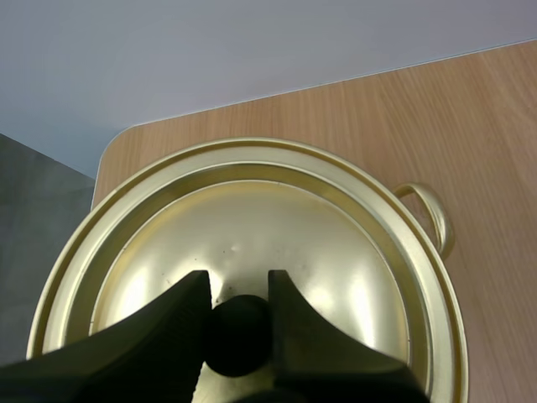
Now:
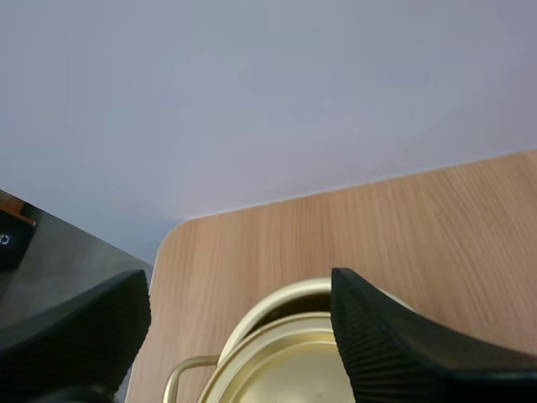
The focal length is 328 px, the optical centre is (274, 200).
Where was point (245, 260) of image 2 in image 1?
hidden
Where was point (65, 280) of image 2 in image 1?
[14, 208]
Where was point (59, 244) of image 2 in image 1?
[2, 170]
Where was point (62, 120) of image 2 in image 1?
out of view
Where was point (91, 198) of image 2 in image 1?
[14, 95]
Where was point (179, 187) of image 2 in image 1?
[116, 84]
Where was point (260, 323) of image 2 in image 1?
hidden
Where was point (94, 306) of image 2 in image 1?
on the gripper
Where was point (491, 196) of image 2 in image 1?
[439, 97]
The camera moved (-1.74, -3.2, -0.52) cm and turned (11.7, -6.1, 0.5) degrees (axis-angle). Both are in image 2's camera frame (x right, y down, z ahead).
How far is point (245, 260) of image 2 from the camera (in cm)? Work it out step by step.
Match in image 1: hidden, so can't triangulate
Depth ~ 36.4 cm
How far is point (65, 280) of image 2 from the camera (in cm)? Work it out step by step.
Match in image 1: (14, 208)
Lens distortion: small
Corrected for the turn = (14, 208) rotated by (-11.7, 6.1, -0.5) degrees = (61, 275)
Disparity in y = 275 - 280 = -5 px, too small to triangulate
Depth ~ 155.4 cm
